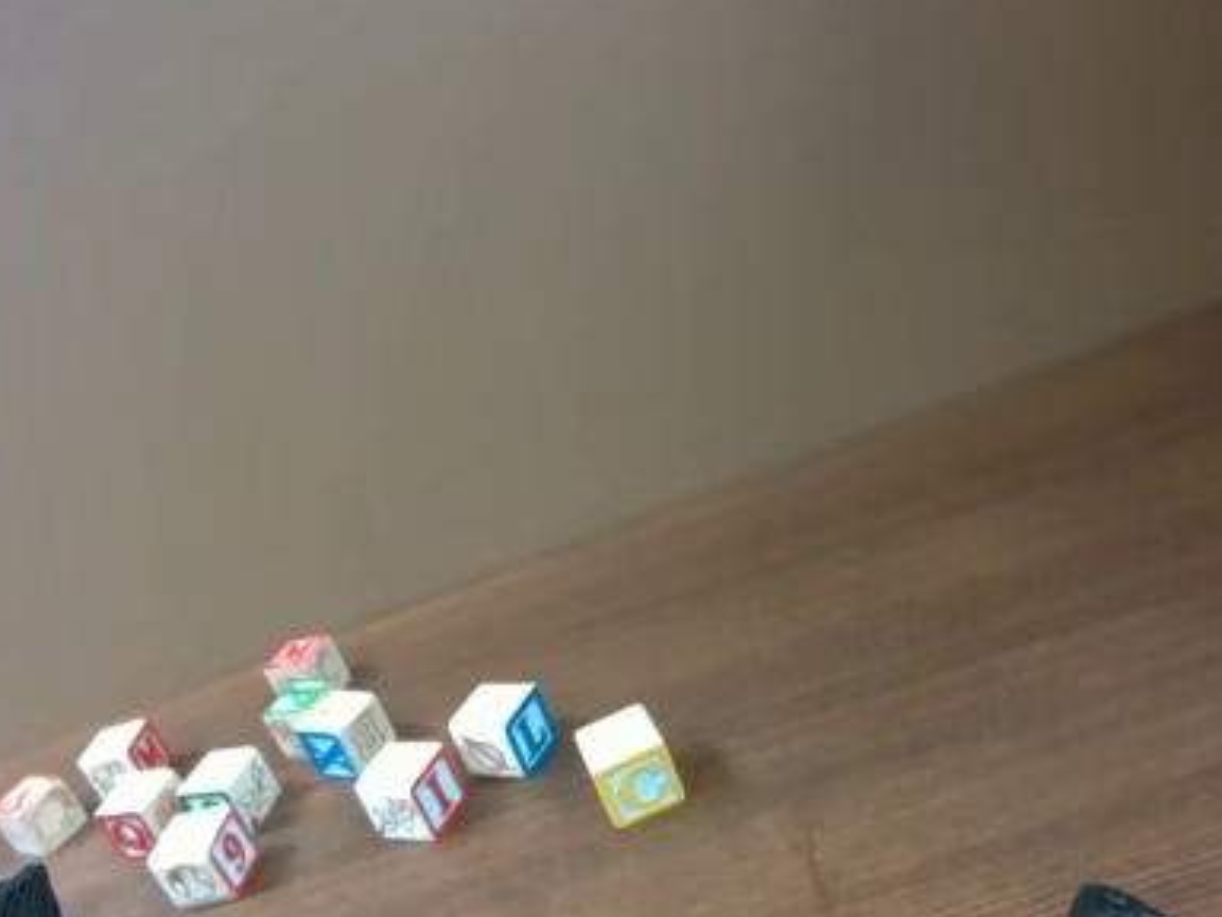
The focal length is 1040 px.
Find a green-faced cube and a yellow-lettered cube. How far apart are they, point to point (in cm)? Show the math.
Green-faced cube: pixel (233, 781), depth ≈ 47.5 cm
Yellow-lettered cube: pixel (622, 749), depth ≈ 38.5 cm
Gap across the image ≈ 17.6 cm
Depth gap = 47.5 - 38.5 = 9.0 cm
Total distance = sqrt(gap across the image^2 + depth gap^2) = sqrt(17.6^2 + 9.0^2) = 19.8 cm
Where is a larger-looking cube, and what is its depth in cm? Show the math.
Pixel: (501, 727)
Opposite edges: (450, 730), (555, 730)
Size in pixels = 555 - 450 = 105 px
True size ≈ 4.5 cm
Distance = focal length * true size / size in pixels = 1040 * 4.5 / 105 = 44.6 cm
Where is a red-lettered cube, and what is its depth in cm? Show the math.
Pixel: (135, 813)
Opposite edges: (115, 841), (171, 768)
Size in pixels = sqrt((171 - 115)^2 + (841 - 768)^2) = 92 px
True size ≈ 4.2 cm
Distance = focal length * true size / size in pixels = 1040 * 4.2 / 92 = 47.5 cm
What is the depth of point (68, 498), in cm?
60.6
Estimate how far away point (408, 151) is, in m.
0.55
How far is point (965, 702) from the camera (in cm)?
38.4
